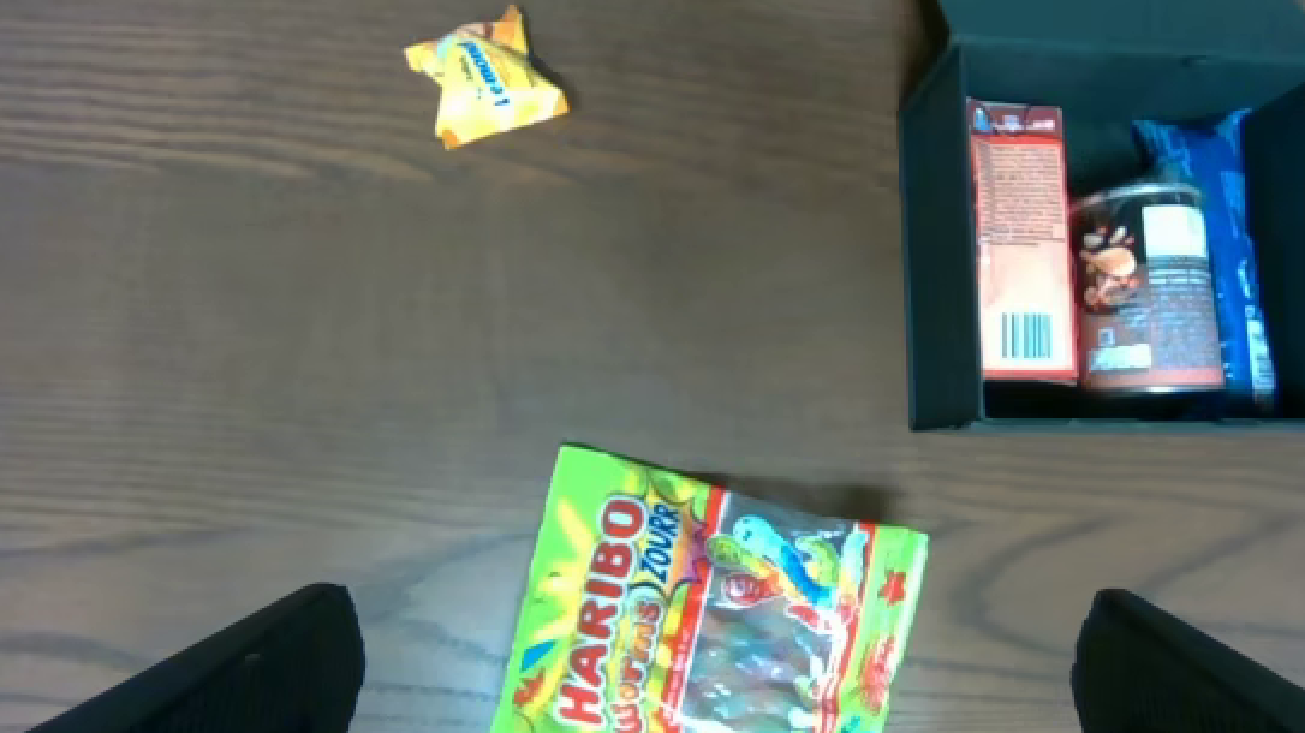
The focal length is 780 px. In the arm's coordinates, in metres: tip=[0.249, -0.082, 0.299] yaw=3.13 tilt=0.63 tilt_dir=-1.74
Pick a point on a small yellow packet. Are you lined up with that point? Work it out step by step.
Small yellow packet: at (501, 97)
Going straight down, the gripper lands at: (641, 515)
Error right in the image ≈ -0.075 m
Error up in the image ≈ 0.203 m
Image right, in the arm's axes = (cos(yaw), sin(yaw)) = (cos(3.13), sin(3.13)) = (-1.000, 0.012)
Image up, in the arm's axes = (-sin(yaw), cos(yaw)) = (-0.012, -1.000)
Move = error right * image right + error up * image up = -0.075 * (-1.000, 0.012) + 0.203 * (-0.012, -1.000) = (0.073, -0.204) m
Target = tip + move = (0.249, -0.082) + (0.073, -0.204) = (0.322, -0.286) m
Length of the move = sqrt(0.073^2 + (-0.204)^2) = 0.217 m
Lined up (within 0.02 m)? 0.217 >= 0.02, so no
